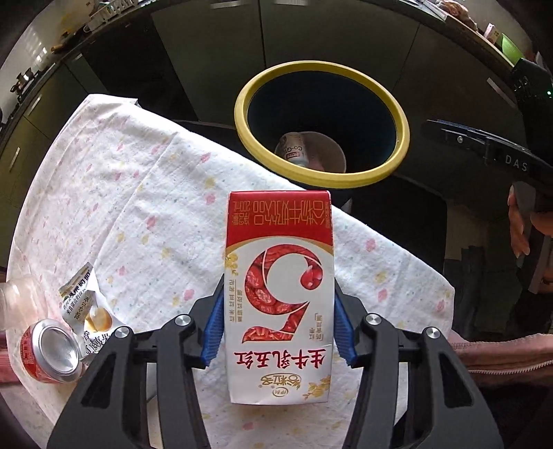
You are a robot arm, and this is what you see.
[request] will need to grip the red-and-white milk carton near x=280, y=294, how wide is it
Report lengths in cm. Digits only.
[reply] 5.0
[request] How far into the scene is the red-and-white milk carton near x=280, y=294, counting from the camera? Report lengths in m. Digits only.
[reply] 0.090
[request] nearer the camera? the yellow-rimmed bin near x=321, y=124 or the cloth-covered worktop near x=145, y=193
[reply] cloth-covered worktop
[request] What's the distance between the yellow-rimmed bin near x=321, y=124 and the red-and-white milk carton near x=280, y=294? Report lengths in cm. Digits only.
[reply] 35.8
